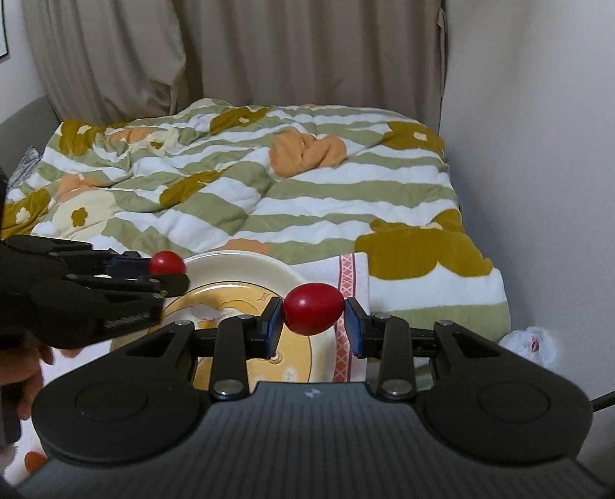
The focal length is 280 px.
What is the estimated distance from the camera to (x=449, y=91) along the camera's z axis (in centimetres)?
92.8

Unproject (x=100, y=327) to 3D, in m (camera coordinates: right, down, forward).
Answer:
(-0.113, 0.049, 0.118)

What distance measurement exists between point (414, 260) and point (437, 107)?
952 millimetres

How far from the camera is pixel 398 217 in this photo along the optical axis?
0.610 metres

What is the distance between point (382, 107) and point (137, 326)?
1362 millimetres

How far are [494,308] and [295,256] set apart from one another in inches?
13.19

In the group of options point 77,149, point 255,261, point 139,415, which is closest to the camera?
point 139,415

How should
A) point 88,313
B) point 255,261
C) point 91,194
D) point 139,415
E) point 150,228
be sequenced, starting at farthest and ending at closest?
point 91,194 > point 150,228 > point 255,261 > point 88,313 > point 139,415

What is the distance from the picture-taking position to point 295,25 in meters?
0.970

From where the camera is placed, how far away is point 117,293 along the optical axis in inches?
5.33

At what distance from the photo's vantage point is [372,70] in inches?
43.78

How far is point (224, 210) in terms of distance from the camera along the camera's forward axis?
62.7 centimetres

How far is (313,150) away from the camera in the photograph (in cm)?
79.0

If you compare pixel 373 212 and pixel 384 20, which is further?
pixel 384 20

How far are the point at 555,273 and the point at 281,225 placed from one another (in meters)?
0.610

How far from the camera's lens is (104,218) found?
0.676 metres

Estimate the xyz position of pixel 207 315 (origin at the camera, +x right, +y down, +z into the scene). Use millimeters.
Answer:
(-101, 77, 259)

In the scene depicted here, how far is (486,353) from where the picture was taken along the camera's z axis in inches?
2.70

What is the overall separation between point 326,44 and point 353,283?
1137mm

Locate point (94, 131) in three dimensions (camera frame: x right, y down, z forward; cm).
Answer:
(-90.0, -43.7, 88.0)

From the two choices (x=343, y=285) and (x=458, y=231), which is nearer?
(x=343, y=285)

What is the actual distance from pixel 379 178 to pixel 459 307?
1.408ft

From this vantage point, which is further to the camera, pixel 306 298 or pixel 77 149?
pixel 77 149
